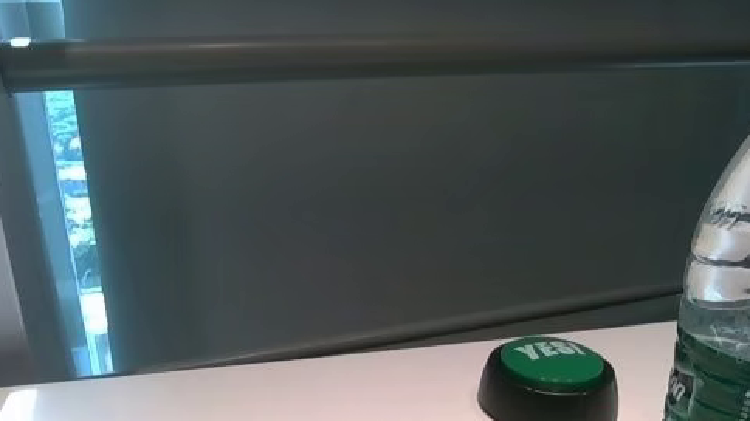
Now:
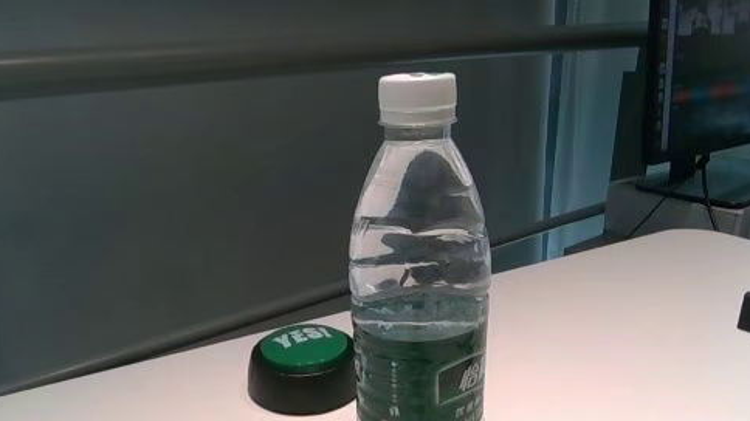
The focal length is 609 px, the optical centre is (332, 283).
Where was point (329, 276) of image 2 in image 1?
[527, 292]
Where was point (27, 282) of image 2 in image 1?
[234, 264]
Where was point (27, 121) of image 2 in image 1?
[253, 110]
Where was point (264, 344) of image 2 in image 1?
[504, 351]
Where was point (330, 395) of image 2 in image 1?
out of view
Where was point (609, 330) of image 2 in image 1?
out of view
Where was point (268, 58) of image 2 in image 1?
[505, 51]
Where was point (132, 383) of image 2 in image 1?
[349, 374]
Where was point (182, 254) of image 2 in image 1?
[380, 253]
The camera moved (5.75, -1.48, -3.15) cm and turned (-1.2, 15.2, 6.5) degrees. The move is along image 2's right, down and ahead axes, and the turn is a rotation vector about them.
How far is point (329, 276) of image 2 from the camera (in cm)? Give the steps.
In image 1: (527, 292)
Lens distortion: small
Corrected for the turn = (527, 292) rotated by (1.2, -15.2, -6.5) degrees = (359, 267)
Shift in x = 359 - 329 = 30 px
Pixels from centre = 359 - 332 = 27 px
Depth = (focal length * move right - pixels from centre * move ahead) / shift = (609 * 5.75 - 27 * (-3.15)) / 30 = (3501.75 - (-85.05)) / 30 = 3586.8 / 30 = 119.6 cm
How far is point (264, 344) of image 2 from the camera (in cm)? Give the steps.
In image 1: (504, 351)
Lens distortion: small
Corrected for the turn = (504, 351) rotated by (1.2, -15.2, -6.5) degrees = (344, 326)
Shift in x = 344 - 264 = 80 px
Pixels from centre = 344 - 332 = 12 px
Depth = (focal length * move right - pixels from centre * move ahead) / shift = (609 * 5.75 - 12 * (-3.15)) / 80 = (3501.75 - (-37.8)) / 80 = 3539.55 / 80 = 44.2 cm
